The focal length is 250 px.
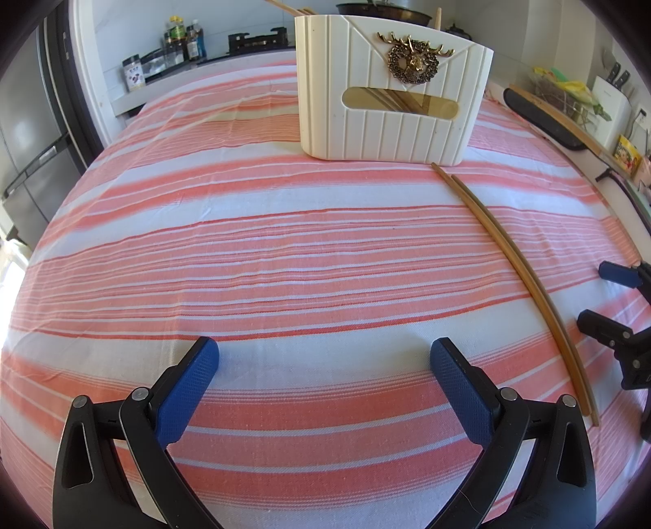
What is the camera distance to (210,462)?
0.076m

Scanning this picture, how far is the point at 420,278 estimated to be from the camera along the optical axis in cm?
13.1

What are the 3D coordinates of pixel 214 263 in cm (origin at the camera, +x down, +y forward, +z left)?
(-0.3, 13.6, 6.3)

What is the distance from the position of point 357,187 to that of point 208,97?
0.384 m

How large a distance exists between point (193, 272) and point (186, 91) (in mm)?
530

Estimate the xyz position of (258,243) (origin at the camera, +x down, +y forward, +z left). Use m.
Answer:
(-0.016, 0.145, 0.038)

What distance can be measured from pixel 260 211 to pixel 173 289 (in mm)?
75

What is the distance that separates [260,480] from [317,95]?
0.229 meters

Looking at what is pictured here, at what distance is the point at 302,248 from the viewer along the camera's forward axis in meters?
0.143

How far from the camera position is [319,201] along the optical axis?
0.541ft

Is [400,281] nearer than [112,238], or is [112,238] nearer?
[400,281]

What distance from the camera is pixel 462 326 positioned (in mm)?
114

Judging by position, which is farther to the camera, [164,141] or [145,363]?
[164,141]

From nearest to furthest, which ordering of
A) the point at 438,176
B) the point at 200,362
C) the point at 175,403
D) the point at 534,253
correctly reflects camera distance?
1. the point at 175,403
2. the point at 200,362
3. the point at 534,253
4. the point at 438,176

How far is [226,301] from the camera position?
0.403ft

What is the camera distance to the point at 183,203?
0.551 ft

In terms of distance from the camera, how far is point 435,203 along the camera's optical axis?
0.547 feet
